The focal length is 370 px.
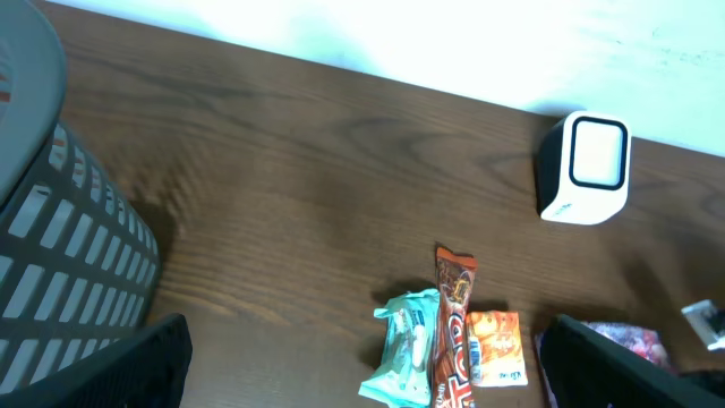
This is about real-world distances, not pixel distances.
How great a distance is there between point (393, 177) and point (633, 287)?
33.4 cm

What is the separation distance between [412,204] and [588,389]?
388 mm

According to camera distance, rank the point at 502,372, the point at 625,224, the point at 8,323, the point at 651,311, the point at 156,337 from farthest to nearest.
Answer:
1. the point at 625,224
2. the point at 651,311
3. the point at 502,372
4. the point at 8,323
5. the point at 156,337

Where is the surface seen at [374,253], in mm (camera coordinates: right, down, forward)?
(11, 57, 435)

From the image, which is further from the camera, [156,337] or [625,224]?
[625,224]

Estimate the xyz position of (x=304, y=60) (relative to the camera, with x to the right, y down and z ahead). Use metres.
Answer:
(-0.087, -0.205, 0.523)

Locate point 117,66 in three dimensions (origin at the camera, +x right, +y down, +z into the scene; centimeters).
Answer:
(-32.8, -18.3, 48.1)

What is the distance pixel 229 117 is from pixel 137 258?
0.734 feet

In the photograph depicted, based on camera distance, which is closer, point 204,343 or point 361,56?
point 204,343

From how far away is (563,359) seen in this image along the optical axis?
86mm

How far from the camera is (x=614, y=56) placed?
0.42 m

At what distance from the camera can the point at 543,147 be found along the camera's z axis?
19.24 inches

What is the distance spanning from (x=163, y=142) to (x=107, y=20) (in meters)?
0.21

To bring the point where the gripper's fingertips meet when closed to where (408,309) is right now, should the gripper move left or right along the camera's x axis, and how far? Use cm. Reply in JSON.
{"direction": "right", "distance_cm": 4.6}

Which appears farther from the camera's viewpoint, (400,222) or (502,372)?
(400,222)

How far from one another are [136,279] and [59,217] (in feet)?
0.48

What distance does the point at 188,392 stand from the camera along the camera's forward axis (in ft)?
1.18

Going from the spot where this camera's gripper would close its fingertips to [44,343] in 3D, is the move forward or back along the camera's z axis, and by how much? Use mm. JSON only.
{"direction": "forward", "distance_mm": 118}

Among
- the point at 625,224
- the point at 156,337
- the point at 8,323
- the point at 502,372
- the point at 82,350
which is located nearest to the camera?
the point at 156,337

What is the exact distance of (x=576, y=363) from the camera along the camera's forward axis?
8.0cm

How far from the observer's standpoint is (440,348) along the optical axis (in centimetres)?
37.9

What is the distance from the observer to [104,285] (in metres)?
0.27

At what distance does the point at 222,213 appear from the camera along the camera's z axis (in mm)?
429

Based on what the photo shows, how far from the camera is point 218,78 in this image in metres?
0.49

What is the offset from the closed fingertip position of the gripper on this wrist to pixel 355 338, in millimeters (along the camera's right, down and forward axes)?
(-10, 111, 303)

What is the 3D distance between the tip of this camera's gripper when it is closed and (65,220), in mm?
204

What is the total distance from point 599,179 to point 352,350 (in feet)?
1.14
